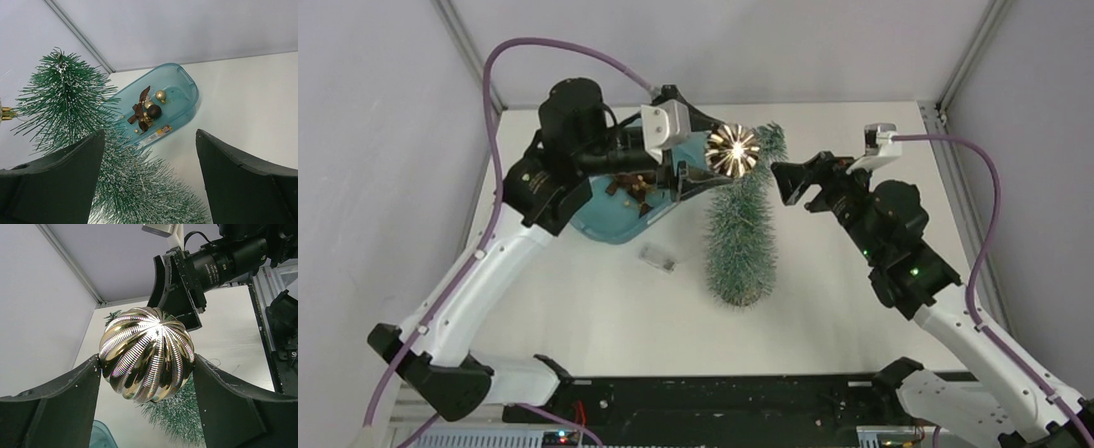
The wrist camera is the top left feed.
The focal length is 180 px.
approach-axis distance from the fingertips to the dark bauble at (154, 111): 29 cm
fingertip approach offset of the teal tub at (188, 86): 31 cm
lateral move to align with the teal tub at (188, 86): right by 11 cm
